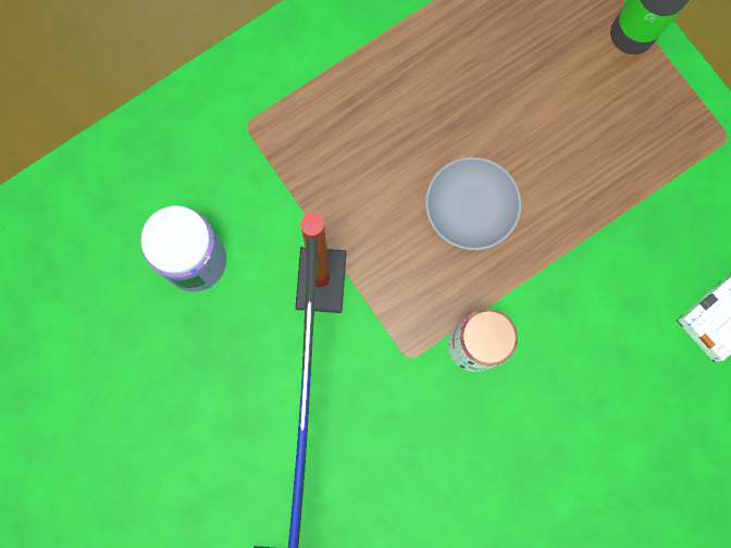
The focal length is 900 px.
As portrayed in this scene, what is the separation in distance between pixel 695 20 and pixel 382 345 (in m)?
1.41

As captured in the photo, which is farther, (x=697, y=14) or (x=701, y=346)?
(x=697, y=14)

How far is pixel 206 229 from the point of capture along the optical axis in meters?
1.02

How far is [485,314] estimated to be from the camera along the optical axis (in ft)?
3.37

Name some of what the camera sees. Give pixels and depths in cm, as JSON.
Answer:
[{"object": "box", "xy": [723, 319], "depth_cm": 113.0}, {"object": "can", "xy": [483, 340], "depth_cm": 102.2}, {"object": "bowl", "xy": [473, 203], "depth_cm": 116.9}, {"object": "jar", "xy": [183, 248], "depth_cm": 101.2}]

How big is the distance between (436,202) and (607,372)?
303mm

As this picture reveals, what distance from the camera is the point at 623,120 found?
1196 millimetres

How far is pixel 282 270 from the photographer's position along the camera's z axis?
1.16m

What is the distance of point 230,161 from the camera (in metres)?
1.18

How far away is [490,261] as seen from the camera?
3.810ft

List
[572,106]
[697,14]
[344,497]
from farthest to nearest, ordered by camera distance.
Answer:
[697,14]
[572,106]
[344,497]

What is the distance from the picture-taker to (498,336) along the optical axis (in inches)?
40.28

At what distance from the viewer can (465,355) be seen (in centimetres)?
103.0

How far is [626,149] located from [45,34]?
4.825 feet

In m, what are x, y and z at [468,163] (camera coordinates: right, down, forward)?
(0.132, -0.142, 1.161)

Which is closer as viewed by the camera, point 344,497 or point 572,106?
point 344,497

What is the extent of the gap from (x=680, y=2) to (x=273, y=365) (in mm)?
655

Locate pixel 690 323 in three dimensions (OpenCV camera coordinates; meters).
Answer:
(0.401, 0.061, 1.128)
